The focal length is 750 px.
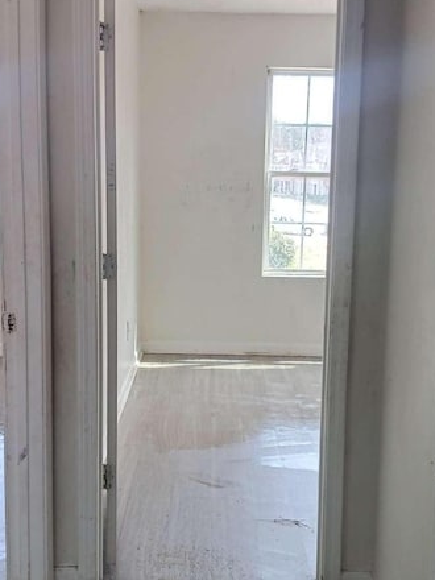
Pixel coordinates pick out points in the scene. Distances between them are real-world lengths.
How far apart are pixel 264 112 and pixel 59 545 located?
3.90 metres

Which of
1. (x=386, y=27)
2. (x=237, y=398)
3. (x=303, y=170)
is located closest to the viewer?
(x=386, y=27)

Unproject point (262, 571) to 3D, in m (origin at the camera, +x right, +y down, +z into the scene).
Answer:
(0.17, 1.03, 2.75)

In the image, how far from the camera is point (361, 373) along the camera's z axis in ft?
8.31

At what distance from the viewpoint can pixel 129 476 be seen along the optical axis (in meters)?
3.56

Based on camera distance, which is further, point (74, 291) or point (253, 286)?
point (253, 286)

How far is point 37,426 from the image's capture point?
7.97 ft

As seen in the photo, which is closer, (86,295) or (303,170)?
(86,295)

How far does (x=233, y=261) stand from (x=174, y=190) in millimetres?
708

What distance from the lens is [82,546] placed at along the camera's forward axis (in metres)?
2.56

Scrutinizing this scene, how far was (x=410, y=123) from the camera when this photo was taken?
2.22 m

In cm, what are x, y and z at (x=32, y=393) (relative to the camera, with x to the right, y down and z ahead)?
(-59, 33, 242)

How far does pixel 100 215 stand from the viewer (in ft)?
8.12

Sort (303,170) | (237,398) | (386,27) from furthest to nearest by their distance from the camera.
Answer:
(303,170), (237,398), (386,27)

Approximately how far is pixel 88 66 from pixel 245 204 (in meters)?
3.47

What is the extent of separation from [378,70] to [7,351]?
1479 millimetres

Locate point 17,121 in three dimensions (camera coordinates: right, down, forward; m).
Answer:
(-0.60, -0.51, 2.30)

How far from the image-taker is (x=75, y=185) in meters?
2.40

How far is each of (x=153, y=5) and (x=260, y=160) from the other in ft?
4.37

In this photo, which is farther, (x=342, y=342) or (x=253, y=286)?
(x=253, y=286)

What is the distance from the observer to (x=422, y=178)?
2083mm

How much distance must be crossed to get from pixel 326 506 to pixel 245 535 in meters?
0.56

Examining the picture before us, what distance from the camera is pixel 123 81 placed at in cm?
474
